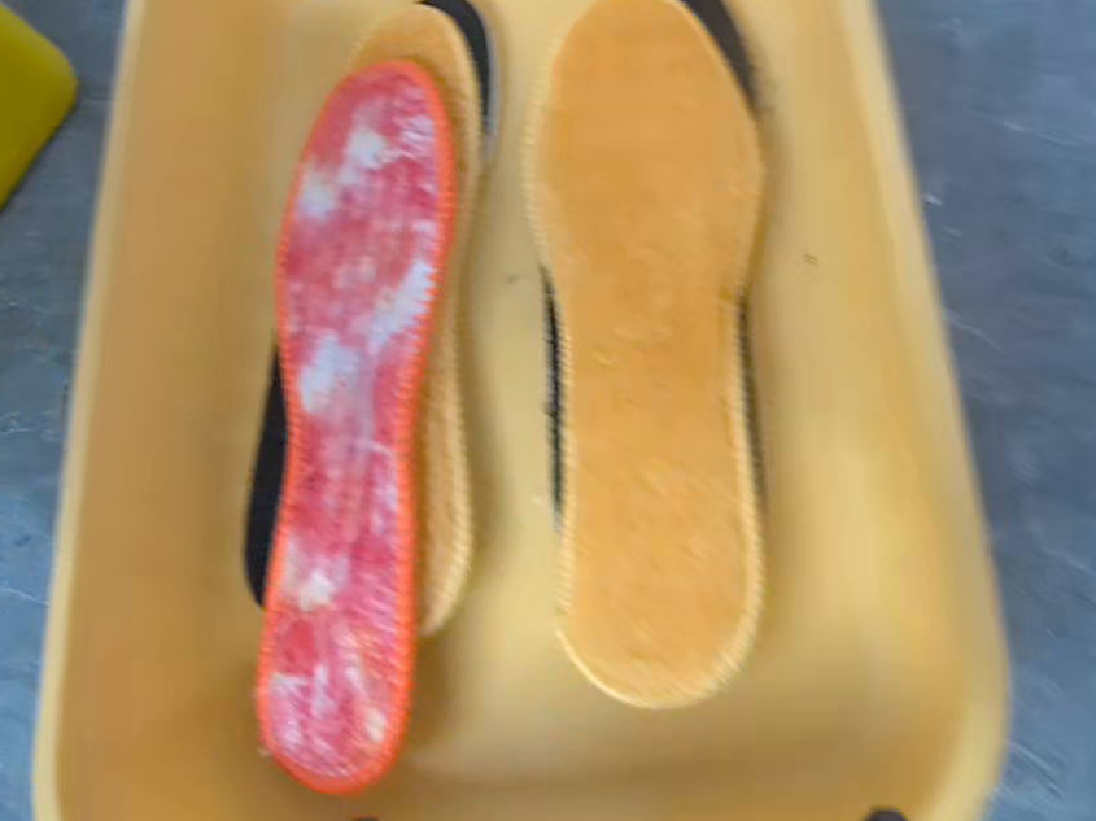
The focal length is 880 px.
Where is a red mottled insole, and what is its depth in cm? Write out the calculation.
Pixel: (376, 175)
Opposite edges: (316, 787), (382, 64)
Apparent size = sqrt((382 - 316)**2 + (787 - 64)**2) = 726 px
Real size ~ 22.8 cm
Distance from the camera = focal length * real size / apparent size = 880 * 22.8 / 726 = 27.6 cm
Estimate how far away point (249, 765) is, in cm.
26.9
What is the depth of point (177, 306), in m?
0.293
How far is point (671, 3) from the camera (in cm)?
30.6
